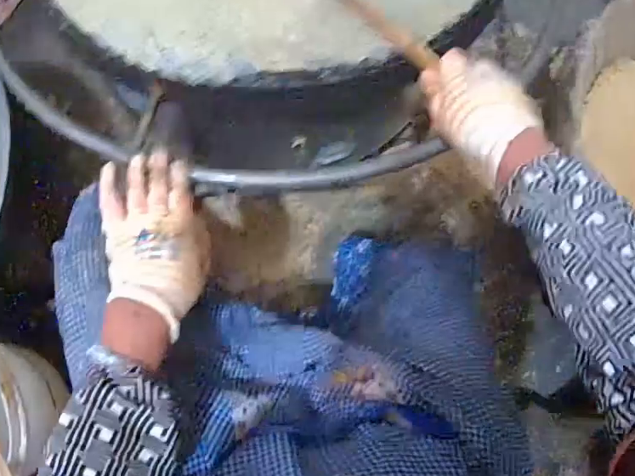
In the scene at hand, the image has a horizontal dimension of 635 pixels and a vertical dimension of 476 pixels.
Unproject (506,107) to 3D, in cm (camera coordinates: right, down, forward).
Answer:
(15.7, -10.7, 40.4)

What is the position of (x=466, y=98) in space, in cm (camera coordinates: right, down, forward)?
(12.6, -11.8, 41.9)

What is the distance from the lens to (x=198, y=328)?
56.3 cm

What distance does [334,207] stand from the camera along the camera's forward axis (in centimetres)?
101.6

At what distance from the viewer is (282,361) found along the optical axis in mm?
558

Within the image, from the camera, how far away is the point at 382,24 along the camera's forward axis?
0.504 m

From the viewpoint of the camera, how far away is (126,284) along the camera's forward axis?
41.1 centimetres

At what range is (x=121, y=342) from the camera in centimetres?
38.2

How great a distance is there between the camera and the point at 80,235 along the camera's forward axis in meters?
0.505

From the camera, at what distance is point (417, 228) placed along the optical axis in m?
1.005

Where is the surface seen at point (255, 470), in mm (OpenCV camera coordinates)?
(-51, 194, 403)

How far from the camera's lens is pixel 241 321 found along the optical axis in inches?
23.01
